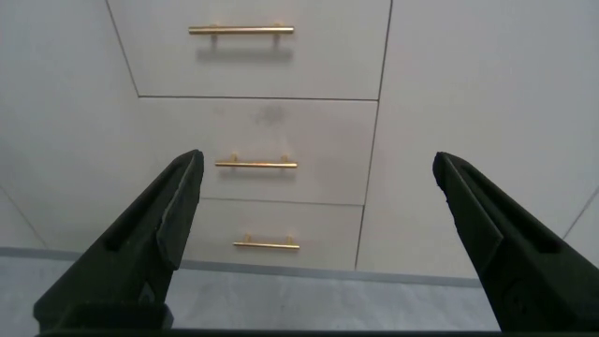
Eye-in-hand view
Q1. Give the depth of the spot at pixel (211, 127) relative to the camera. Roughly is fine.
A1. ~52 cm.

Q2. So how far away from us is the spot at pixel (344, 79) in this picture? Roughly is fine.
A2. ~45 cm.

Q3. Distance from the spot at pixel (344, 79) to the spot at pixel (472, 297)? Roughly is fine.
A3. ~64 cm.

Q4. depth check: the spot at pixel (215, 35) vs the spot at pixel (472, 297), which is farther
A4. The spot at pixel (472, 297).

Q5. Which is closest to the camera between the spot at pixel (378, 43) and the spot at pixel (47, 131)?
A5. The spot at pixel (378, 43).

Q6. How much distance separates the camera from the spot at pixel (533, 110)? Roughly is fine.
A6. ~45 cm.

Q7. dist the spot at pixel (533, 110) to the spot at pixel (47, 131)? Roughly is fine.
A7. ~84 cm.

